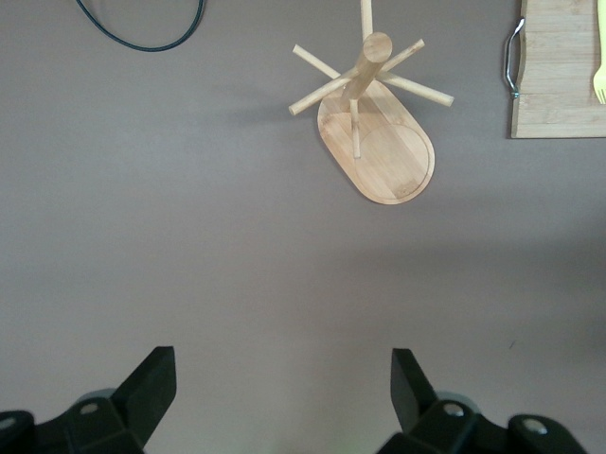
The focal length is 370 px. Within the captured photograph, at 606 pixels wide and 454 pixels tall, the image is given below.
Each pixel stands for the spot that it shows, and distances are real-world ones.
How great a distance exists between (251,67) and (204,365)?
51.9 centimetres

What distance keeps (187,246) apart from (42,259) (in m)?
0.26

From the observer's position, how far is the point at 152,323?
0.65 meters

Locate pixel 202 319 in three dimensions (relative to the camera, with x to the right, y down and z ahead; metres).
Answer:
(-0.184, 0.156, 0.648)

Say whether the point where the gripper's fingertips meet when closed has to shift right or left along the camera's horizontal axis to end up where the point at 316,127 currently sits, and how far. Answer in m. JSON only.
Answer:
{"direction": "right", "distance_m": 0.027}

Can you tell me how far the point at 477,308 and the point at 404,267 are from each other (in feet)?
0.50

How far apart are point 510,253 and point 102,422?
2.163 feet

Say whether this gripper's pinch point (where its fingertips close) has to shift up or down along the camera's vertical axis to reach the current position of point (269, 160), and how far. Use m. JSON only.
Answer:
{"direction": "up", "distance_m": 0.178}

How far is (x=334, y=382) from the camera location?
26.23 inches

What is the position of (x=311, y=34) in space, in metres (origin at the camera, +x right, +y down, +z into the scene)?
(0.008, -0.306, 0.567)

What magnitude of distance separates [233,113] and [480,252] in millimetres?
472

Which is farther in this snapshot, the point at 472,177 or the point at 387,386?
the point at 387,386

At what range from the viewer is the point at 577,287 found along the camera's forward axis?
2.066 ft

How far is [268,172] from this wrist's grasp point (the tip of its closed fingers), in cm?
46.9

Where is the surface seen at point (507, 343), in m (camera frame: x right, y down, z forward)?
(0.358, 0.201, 0.649)

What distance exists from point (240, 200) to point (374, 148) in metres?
0.23

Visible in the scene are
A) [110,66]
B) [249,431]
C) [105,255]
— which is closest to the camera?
[110,66]

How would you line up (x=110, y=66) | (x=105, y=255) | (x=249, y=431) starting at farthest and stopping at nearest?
1. (x=249, y=431)
2. (x=105, y=255)
3. (x=110, y=66)

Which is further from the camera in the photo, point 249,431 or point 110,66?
point 249,431

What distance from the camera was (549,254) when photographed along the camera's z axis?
621 millimetres

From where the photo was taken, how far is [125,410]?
0.12 meters

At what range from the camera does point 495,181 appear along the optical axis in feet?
1.97

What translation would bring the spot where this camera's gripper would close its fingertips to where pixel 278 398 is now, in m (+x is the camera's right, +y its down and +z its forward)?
(-0.040, 0.247, 0.509)

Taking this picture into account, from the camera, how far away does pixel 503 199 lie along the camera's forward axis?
606 mm

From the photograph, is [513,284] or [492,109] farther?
[513,284]

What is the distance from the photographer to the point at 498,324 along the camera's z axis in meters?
0.64

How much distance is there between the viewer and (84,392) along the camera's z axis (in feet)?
2.22
